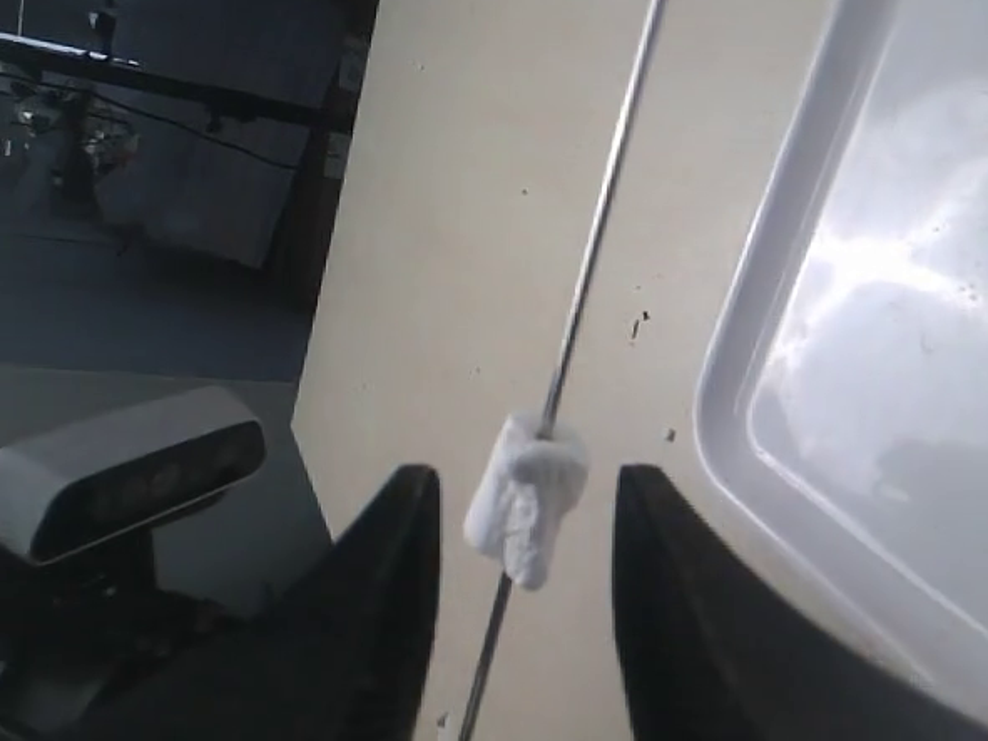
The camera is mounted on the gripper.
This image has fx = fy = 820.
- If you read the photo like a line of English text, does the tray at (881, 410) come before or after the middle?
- After.
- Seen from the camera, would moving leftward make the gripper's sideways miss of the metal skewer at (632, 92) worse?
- Yes.
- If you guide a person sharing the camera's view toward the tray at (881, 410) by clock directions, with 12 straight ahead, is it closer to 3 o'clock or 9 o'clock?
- 3 o'clock.
